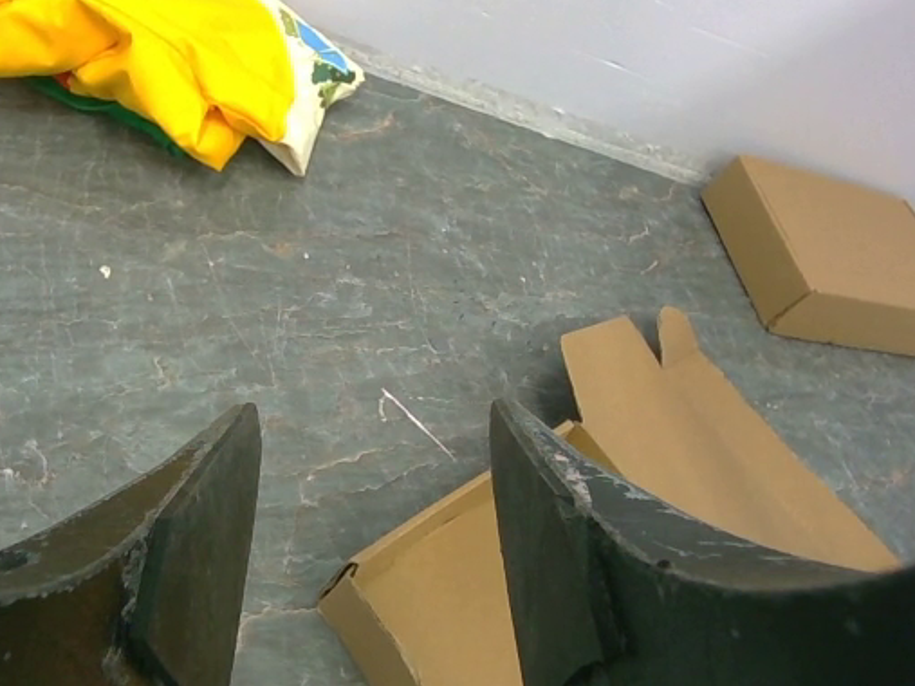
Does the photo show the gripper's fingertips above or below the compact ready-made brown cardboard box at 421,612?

above

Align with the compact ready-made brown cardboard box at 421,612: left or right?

right

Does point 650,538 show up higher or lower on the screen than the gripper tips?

lower

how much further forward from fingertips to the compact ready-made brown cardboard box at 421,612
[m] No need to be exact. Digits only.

0.05

